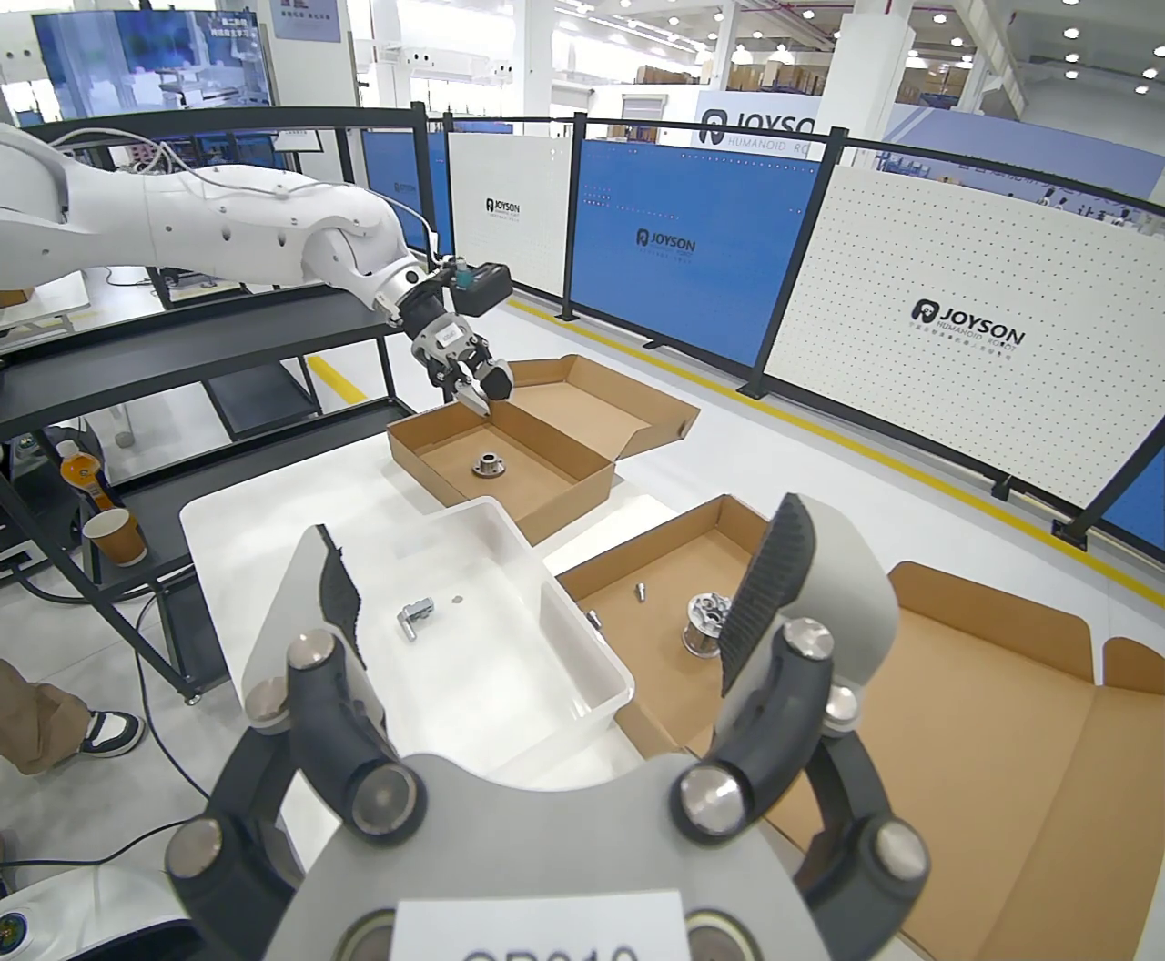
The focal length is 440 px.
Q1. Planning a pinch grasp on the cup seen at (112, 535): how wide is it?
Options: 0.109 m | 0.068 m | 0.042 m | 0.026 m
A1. 0.109 m

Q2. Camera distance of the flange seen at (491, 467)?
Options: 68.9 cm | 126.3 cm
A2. 68.9 cm

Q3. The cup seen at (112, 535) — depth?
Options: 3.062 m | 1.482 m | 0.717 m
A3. 0.717 m

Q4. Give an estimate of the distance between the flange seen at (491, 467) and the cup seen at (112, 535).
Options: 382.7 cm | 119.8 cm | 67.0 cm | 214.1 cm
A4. 67.0 cm

